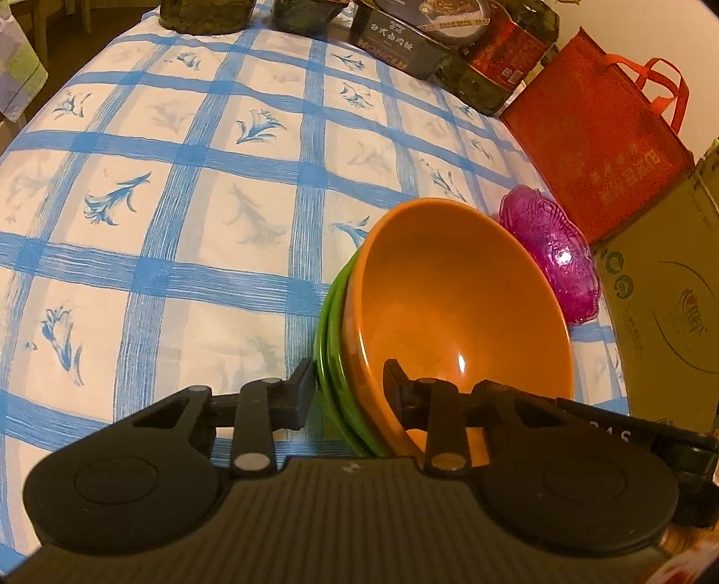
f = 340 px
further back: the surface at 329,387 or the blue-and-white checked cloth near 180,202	the blue-and-white checked cloth near 180,202
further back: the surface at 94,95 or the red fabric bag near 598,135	the red fabric bag near 598,135
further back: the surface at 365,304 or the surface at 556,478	the surface at 365,304
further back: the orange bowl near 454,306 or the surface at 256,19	the surface at 256,19
